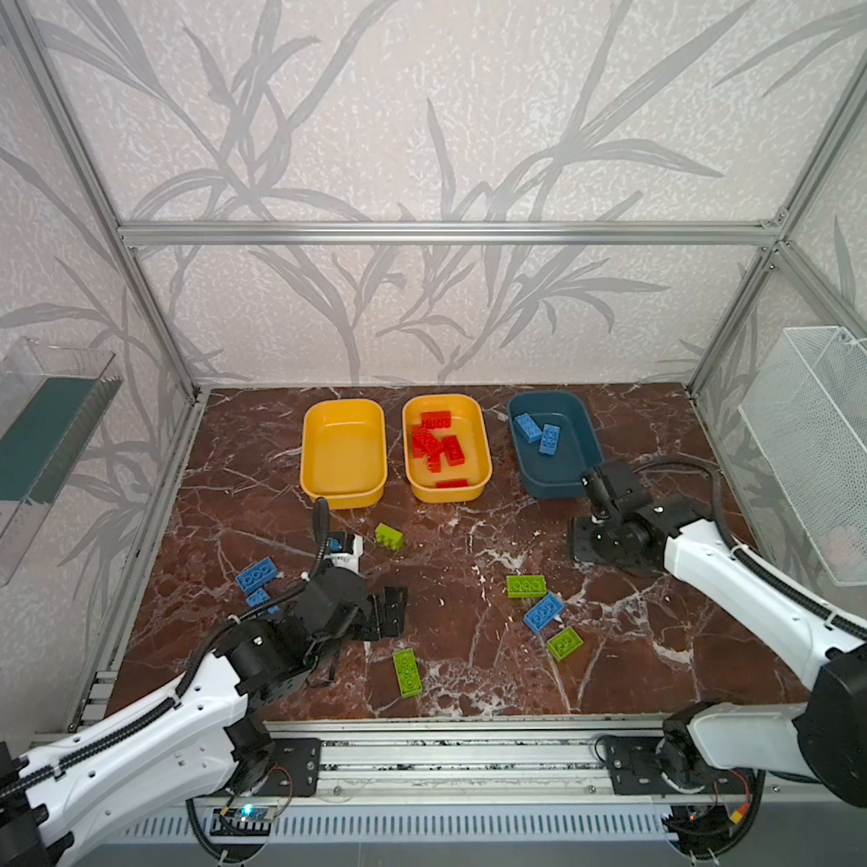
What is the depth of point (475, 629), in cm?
87.9
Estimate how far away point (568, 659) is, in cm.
84.1
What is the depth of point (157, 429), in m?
1.15
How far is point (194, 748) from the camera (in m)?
0.61
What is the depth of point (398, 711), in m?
0.80
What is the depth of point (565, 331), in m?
1.17
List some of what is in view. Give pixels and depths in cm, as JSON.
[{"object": "blue lego beside red pair", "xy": [532, 432], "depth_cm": 112.5}, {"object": "red lego", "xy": [451, 446], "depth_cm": 109.9}, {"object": "red lego", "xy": [438, 419], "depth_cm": 114.6}, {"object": "red lego", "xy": [420, 436], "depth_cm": 107.4}, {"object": "green circuit board with wires", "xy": [226, 821], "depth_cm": 72.7}, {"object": "aluminium front rail", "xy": [317, 763], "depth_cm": 74.8}]
